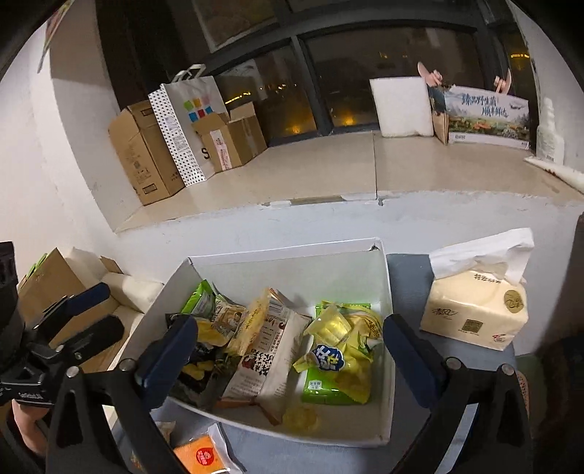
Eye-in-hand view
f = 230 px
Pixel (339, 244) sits 254 millimeters from the camera.
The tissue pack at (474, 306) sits 170 millimeters from the camera.
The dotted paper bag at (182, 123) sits 603 millimeters from the camera.
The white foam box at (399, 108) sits 468 millimeters from the camera.
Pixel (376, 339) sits 196 millimeters from the camera.
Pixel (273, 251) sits 283 millimeters from the camera.
